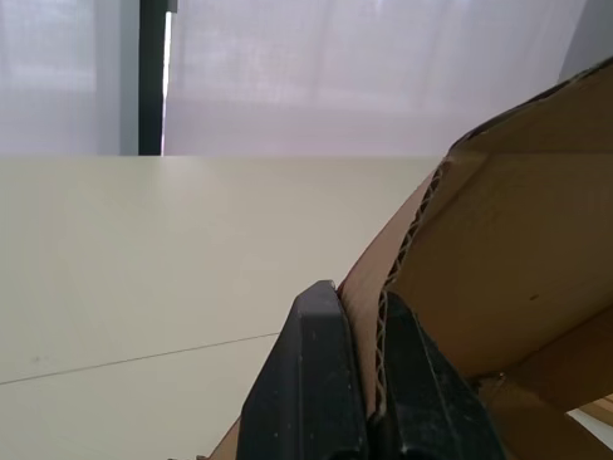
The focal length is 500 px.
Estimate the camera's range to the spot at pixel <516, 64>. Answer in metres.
0.951 m
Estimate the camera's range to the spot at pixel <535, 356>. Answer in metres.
0.256 m
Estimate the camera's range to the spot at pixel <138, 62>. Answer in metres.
0.703 m
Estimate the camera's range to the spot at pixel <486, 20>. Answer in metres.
0.901 m
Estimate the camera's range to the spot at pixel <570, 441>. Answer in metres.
0.257 m
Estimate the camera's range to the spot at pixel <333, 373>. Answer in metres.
0.065 m
